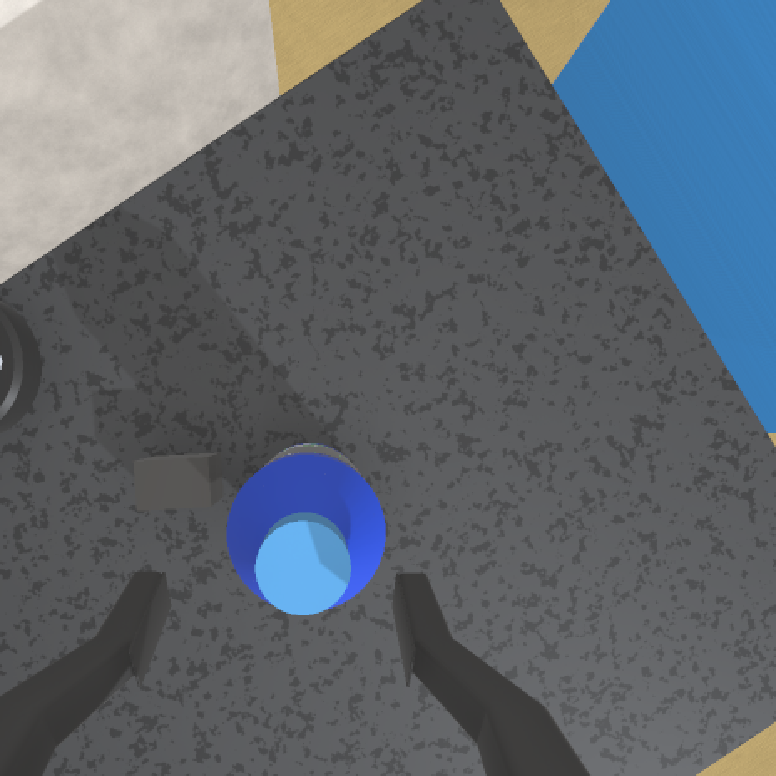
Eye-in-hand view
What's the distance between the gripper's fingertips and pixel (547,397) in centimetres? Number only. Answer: 21.6
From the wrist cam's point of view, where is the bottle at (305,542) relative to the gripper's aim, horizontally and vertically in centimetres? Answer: right 0.8; up 1.5
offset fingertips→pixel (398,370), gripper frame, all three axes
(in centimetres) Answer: right 6.2; up 2.0; forward 15.7
